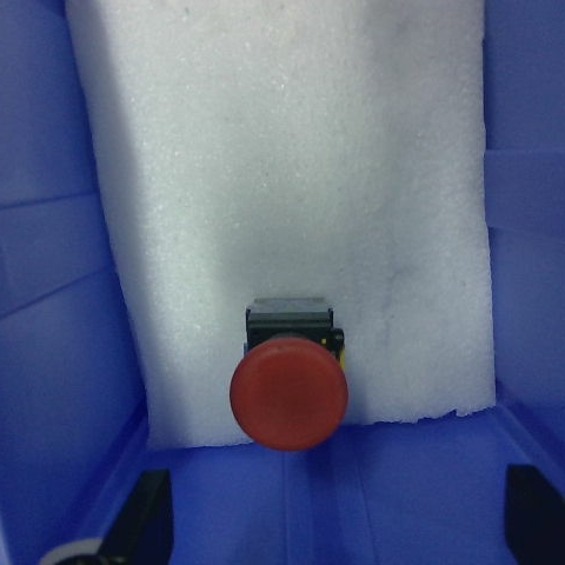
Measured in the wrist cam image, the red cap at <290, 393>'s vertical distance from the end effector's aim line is 2 cm up.
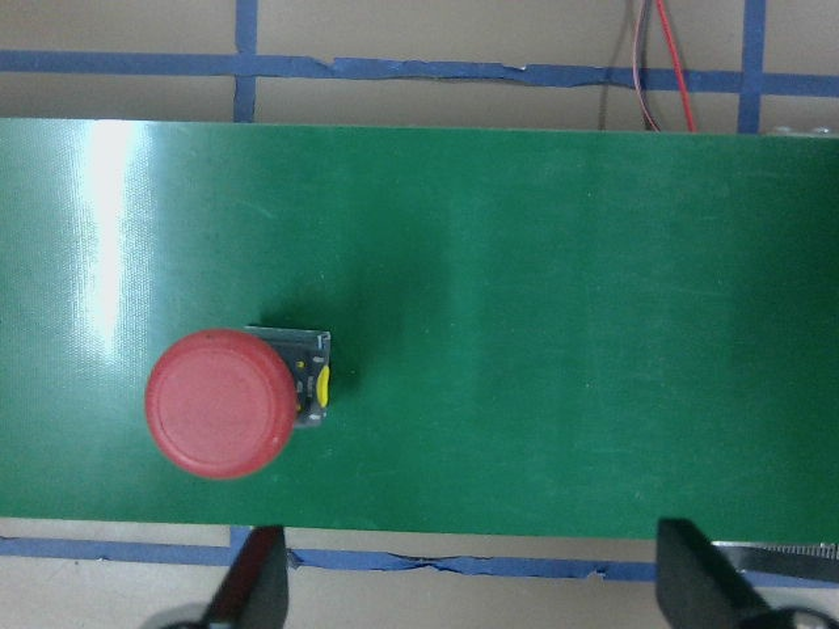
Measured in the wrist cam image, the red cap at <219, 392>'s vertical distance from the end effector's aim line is 4 cm up.
